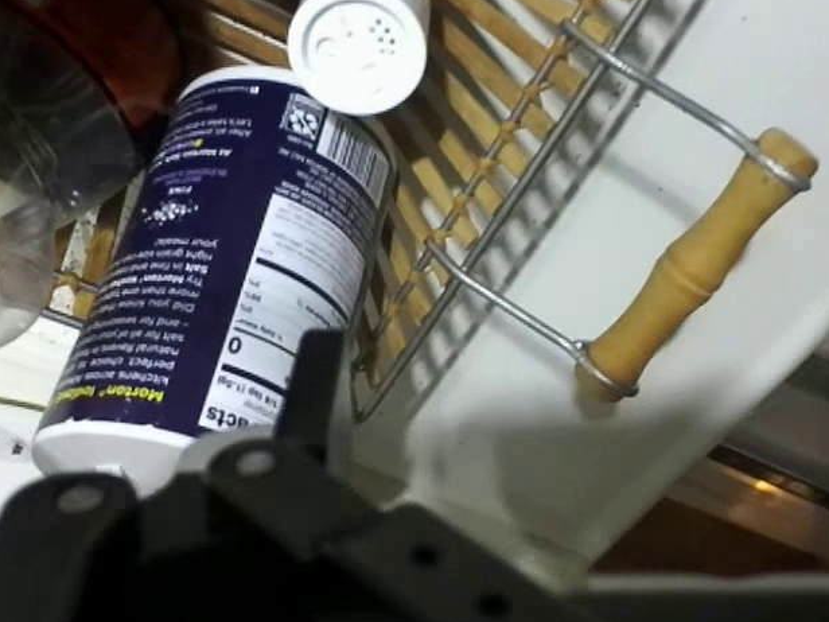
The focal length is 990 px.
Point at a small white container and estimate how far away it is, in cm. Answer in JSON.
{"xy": [357, 28], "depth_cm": 28.6}
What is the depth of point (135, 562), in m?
0.11
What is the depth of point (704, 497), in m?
1.73
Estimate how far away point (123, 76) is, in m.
0.33
